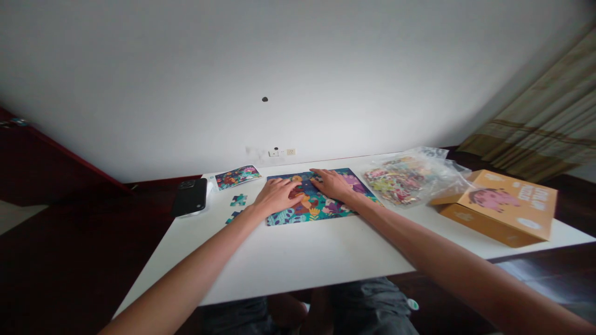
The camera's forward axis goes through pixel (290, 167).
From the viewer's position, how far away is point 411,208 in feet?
1.202

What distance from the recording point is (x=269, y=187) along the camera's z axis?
39.8cm

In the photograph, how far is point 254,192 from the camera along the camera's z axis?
46.6 centimetres

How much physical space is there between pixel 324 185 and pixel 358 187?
125 millimetres

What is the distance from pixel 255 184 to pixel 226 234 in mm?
237

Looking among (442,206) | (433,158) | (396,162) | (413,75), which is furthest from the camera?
(413,75)

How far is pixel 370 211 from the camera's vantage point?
1.048 ft

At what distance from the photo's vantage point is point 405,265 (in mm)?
265

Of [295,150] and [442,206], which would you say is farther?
[295,150]

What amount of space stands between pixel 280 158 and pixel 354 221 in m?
1.192

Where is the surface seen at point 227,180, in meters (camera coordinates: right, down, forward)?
(-0.234, 0.065, 0.535)

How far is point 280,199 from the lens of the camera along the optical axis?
14.41 inches

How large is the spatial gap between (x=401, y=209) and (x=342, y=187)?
0.533 feet

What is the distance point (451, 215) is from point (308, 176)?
1.218 feet

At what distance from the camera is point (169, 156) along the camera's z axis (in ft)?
4.595

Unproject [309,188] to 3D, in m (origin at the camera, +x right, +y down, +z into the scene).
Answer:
(0.061, 0.092, 0.456)

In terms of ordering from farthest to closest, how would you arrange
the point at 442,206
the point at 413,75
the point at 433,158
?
1. the point at 413,75
2. the point at 433,158
3. the point at 442,206

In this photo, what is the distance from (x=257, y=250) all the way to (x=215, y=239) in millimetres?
97

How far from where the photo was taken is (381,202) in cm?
39.4

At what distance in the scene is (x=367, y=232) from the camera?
323 millimetres

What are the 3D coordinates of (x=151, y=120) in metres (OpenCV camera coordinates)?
(-1.157, -0.512, 1.202)

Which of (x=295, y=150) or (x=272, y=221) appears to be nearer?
(x=272, y=221)

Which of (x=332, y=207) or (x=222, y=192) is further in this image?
(x=222, y=192)
